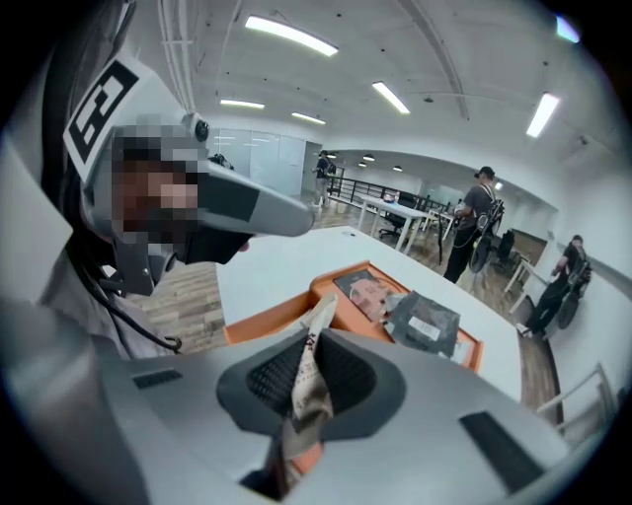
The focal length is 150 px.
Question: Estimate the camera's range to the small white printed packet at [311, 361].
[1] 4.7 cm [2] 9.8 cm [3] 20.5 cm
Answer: [2] 9.8 cm

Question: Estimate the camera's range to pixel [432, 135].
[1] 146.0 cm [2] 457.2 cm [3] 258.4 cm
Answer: [3] 258.4 cm

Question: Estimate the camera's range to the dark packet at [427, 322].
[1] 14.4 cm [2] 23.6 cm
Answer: [1] 14.4 cm

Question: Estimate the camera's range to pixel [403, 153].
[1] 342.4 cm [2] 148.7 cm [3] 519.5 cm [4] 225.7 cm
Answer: [1] 342.4 cm

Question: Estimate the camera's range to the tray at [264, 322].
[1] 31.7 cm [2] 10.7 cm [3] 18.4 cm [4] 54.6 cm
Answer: [3] 18.4 cm

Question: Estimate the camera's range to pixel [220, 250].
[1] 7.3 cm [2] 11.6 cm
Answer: [2] 11.6 cm

